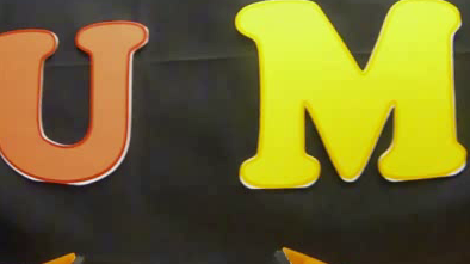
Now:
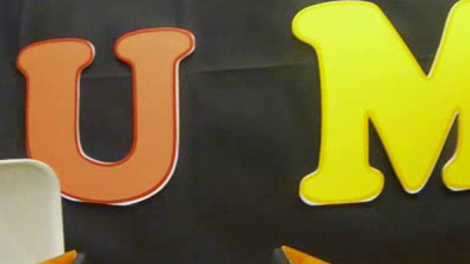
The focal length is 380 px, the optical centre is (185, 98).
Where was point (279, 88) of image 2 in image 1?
[224, 79]
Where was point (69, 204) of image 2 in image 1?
[31, 185]
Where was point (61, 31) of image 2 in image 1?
[28, 22]
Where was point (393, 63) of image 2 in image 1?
[329, 58]
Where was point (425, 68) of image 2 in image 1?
[361, 63]
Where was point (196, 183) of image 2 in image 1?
[145, 165]
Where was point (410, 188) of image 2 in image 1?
[347, 176]
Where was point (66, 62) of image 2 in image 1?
[31, 51]
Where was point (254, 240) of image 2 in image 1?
[199, 221]
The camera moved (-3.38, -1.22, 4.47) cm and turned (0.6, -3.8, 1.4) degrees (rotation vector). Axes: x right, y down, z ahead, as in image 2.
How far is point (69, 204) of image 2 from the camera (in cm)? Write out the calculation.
Same point in image 1: (31, 185)
Lens distortion: too large to triangulate
Depth by eye ≈ 54.6 cm
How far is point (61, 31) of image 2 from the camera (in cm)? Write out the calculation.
Same point in image 1: (28, 22)
Lens distortion: too large to triangulate
Depth by eye ≈ 58.6 cm
